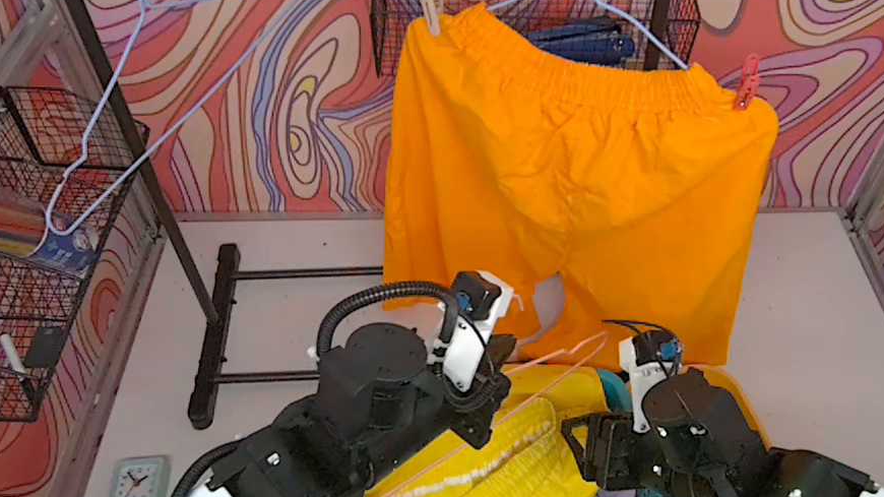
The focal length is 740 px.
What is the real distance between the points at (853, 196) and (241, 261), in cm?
100.5
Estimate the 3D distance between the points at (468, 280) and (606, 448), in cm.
21.9
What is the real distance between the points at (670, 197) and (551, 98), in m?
0.16
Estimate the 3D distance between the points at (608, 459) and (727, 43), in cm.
65.4
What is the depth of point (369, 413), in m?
0.50
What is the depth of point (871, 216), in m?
1.24
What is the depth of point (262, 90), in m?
1.09
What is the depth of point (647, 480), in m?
0.66
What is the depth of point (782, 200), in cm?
126.3
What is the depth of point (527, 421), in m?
0.82
